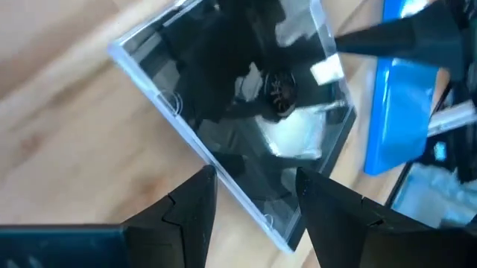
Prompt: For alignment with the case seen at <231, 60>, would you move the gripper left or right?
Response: Left

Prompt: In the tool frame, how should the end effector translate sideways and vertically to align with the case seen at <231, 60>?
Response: 1.5 cm left / 4.9 cm up

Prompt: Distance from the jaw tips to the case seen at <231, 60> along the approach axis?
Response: About 3.6 cm

